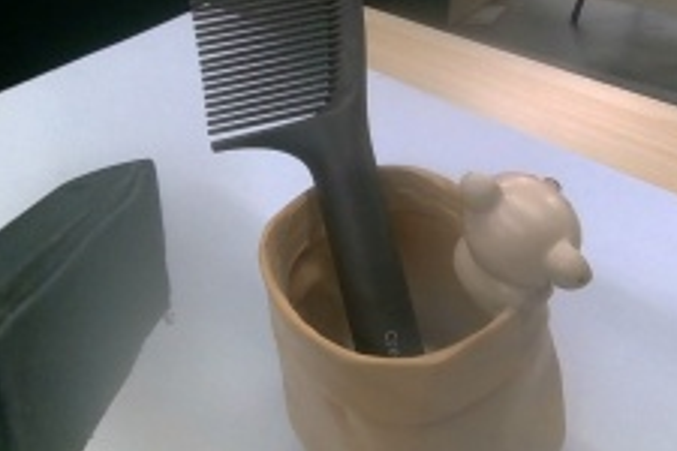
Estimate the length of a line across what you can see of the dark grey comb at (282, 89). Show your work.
Real size ≈ 4.6 cm
Edge pixels: (209, 104), (366, 72)
Size in pixels = sqrt((366 - 209)^2 + (104 - 72)^2) = 160 px
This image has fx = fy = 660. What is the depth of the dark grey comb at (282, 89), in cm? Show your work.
Depth = focal length * real size / size in pixels = 660 * 4.6 / 160 = 19.0 cm
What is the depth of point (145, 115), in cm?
38.7
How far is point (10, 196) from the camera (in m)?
0.332
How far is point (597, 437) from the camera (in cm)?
20.3
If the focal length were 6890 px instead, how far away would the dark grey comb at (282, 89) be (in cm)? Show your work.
Depth = focal length * real size / size in pixels = 6890 * 4.6 / 160 = 198.1 cm
